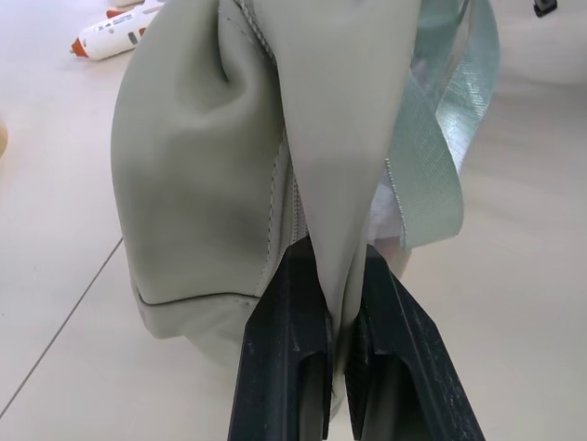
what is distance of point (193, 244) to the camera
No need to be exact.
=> 11 cm
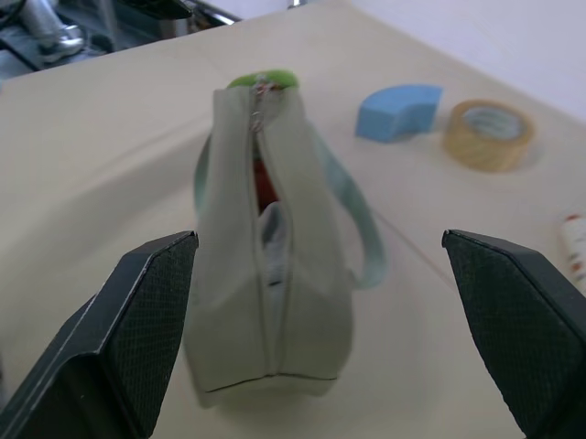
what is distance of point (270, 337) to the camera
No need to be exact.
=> 19 cm
